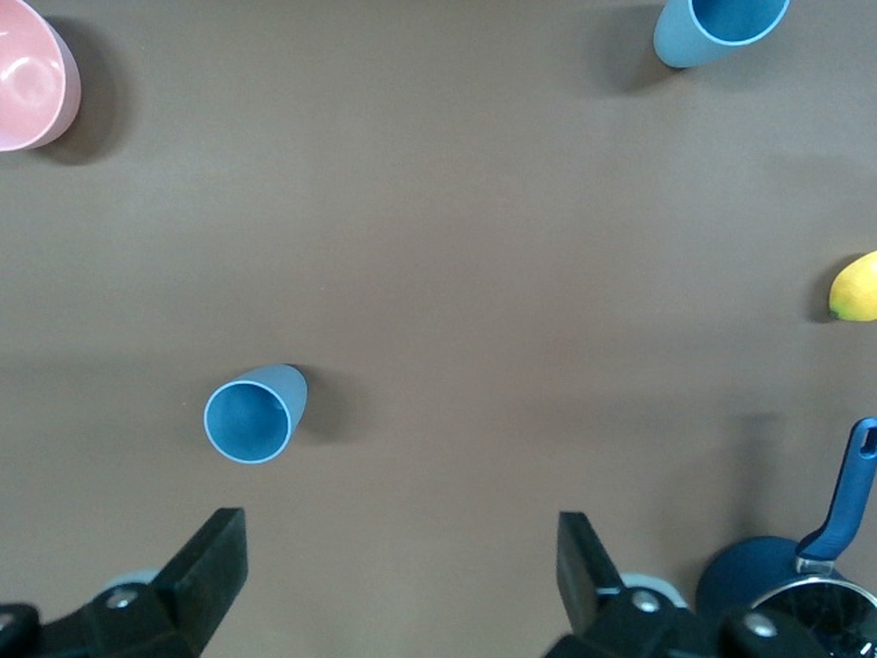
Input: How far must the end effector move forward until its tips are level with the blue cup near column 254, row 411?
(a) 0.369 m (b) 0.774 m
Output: (a) 0.369 m
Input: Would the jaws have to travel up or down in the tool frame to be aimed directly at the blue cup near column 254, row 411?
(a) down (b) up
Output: (a) down
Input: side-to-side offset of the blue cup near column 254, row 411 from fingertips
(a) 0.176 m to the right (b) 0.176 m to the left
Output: (b) 0.176 m to the left
